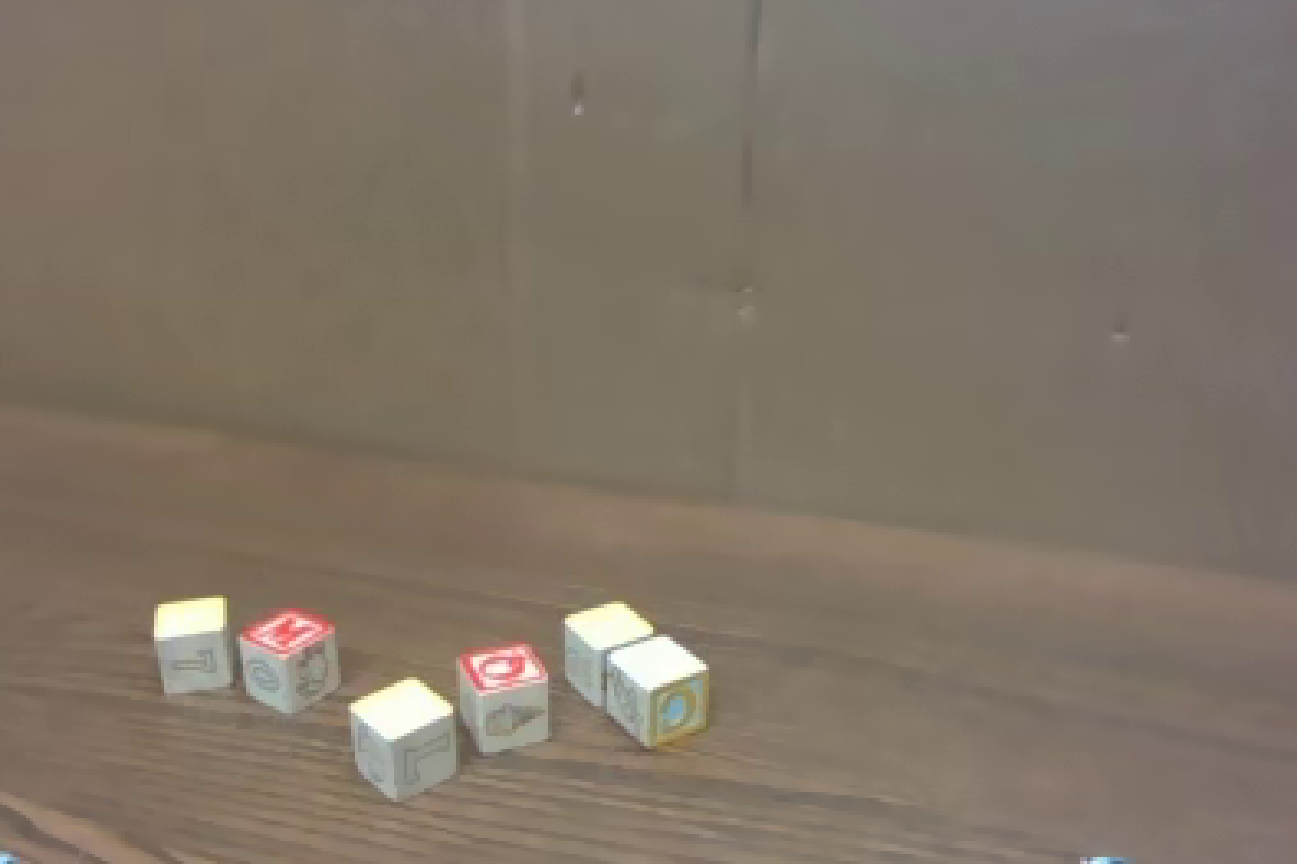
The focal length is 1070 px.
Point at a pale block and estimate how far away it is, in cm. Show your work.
Position in the image: (293, 642)
Opposite edges: (285, 612), (294, 710)
Apparent size = sqrt((294 - 285)^2 + (710 - 612)^2) = 98 px
Real size: about 4.3 cm
Distance = focal length * real size / apparent size = 1070 * 4.3 / 98 = 46.9 cm
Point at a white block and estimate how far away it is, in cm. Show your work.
Position in the image: (402, 714)
Opposite edges: (356, 760), (455, 717)
Apparent size = sqrt((455 - 356)^2 + (760 - 717)^2) = 108 px
Real size: about 4.2 cm
Distance = focal length * real size / apparent size = 1070 * 4.2 / 108 = 41.6 cm
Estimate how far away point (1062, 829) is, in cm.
37.8
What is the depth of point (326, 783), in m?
0.41
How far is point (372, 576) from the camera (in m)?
0.57
